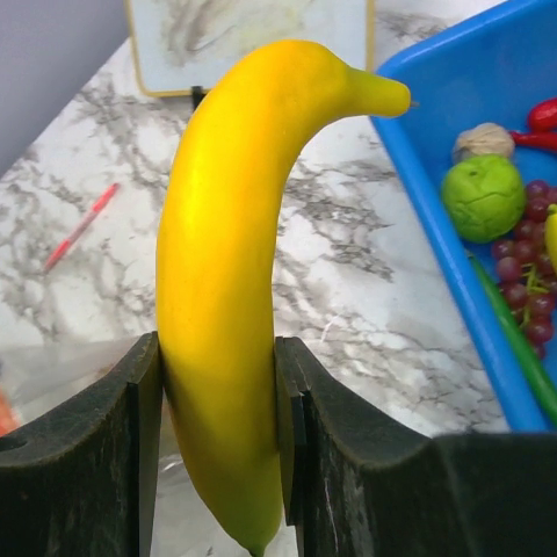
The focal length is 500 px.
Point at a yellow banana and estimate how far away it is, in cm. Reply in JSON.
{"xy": [222, 255], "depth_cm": 12.6}
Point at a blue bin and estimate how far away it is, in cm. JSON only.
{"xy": [518, 71], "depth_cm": 40.6}
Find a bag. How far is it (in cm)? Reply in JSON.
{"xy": [58, 360], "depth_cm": 56.8}
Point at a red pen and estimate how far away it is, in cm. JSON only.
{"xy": [81, 226], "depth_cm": 62.9}
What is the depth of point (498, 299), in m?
0.377
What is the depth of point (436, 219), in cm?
32.8
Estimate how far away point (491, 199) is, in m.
0.381
